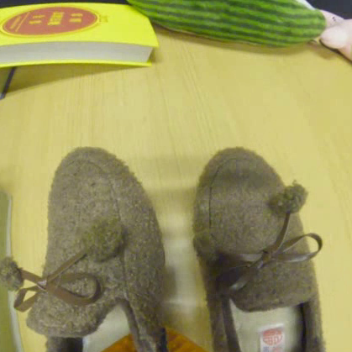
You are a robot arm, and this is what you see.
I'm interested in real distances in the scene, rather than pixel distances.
- How far apart, point to point, are pixel x=150, y=91 and pixel x=106, y=93? Tell me briefly.
- Approximately 2.2 inches.
- Which is the more faraway one, pixel x=236, y=239 or pixel x=106, y=93? Answer in a sentence.
- Pixel x=106, y=93 is more distant.
- Depth of pixel x=178, y=264 from the viewer? Tell me briefly.
- Around 9.1 inches.
- How long would a straight line from pixel x=236, y=239 to pixel x=146, y=176 be? Tell me briefly.
- ~5.4 inches
- So how far away from us is pixel x=150, y=91 in this picture? Tell me briefly.
- 13.4 inches or so.
- How much farther than pixel x=127, y=256 is pixel x=146, y=176 from the camera? Answer in a sentence.
- I'd say 5.7 inches.
- For the log: distance between pixel x=127, y=256 and pixel x=178, y=264? Answer in a sentence.
- The distance is about 4.4 inches.
- In this image, is pixel x=243, y=334 over 9 inches away from the camera? Write 1 for yes and 0 for no.
- 0
